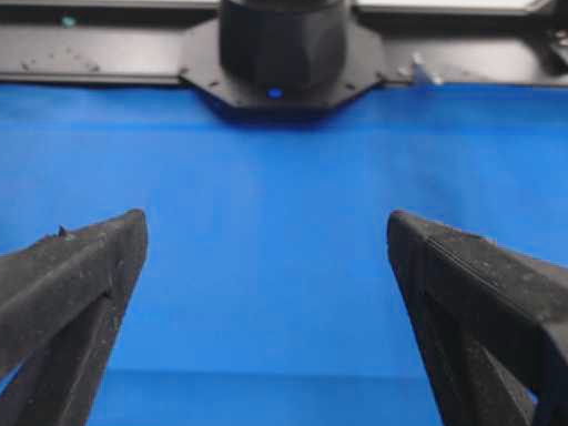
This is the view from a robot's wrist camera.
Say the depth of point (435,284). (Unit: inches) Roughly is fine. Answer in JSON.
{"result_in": 5}
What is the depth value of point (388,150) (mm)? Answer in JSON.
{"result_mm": 616}
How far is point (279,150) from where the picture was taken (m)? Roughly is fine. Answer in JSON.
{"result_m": 0.61}
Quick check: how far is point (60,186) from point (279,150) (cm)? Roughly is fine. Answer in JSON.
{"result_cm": 19}
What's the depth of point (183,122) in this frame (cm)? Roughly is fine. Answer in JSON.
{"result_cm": 63}
